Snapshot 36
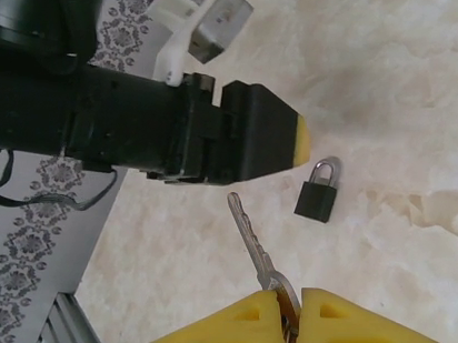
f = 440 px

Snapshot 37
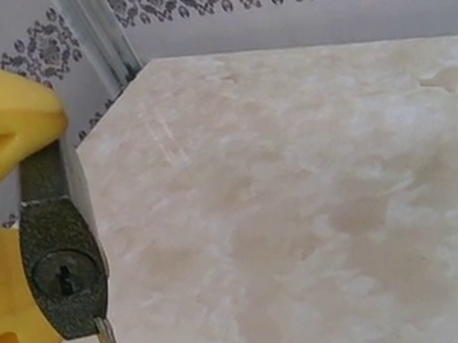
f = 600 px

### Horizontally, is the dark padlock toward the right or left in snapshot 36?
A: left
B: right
B

